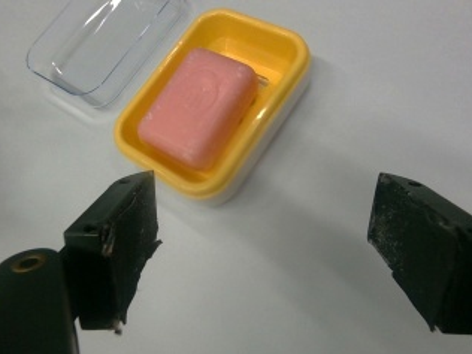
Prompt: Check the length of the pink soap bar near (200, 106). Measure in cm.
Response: The physical length of the pink soap bar near (200, 106) comes to roughly 8.1 cm.

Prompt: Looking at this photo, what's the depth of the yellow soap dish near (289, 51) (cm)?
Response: In camera coordinates, the yellow soap dish near (289, 51) has a depth of 22.0 cm.

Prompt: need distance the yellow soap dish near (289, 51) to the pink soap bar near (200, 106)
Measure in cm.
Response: The pink soap bar near (200, 106) lies at a distance from the yellow soap dish near (289, 51) of about 7.3 cm.

